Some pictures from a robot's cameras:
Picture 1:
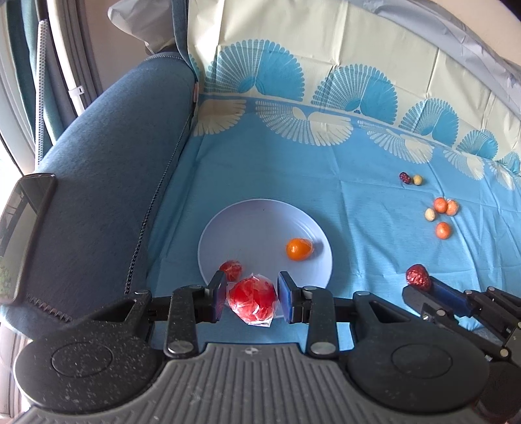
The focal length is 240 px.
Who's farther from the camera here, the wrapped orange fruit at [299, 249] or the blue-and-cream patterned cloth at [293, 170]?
blue-and-cream patterned cloth

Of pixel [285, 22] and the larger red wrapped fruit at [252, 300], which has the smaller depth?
larger red wrapped fruit at [252, 300]

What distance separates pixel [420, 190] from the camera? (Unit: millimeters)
481

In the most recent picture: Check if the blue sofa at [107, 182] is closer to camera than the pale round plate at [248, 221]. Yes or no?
Yes.

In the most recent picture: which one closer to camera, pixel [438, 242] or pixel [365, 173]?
pixel [438, 242]

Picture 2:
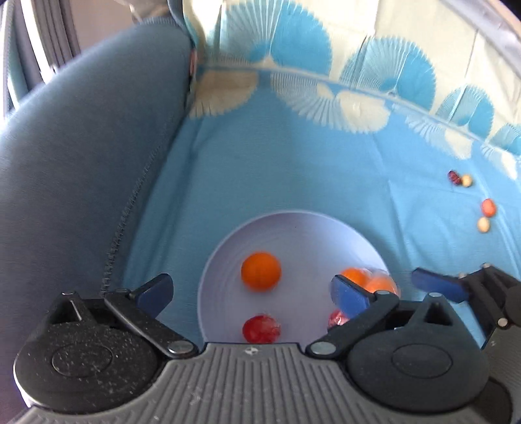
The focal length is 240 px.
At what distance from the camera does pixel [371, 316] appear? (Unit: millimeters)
74

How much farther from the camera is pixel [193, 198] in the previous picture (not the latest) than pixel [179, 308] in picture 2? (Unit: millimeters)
207

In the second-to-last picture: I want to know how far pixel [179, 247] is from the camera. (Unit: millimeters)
349

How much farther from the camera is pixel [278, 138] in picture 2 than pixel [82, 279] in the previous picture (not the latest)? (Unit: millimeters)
166

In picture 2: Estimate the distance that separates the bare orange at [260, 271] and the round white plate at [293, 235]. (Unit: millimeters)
61

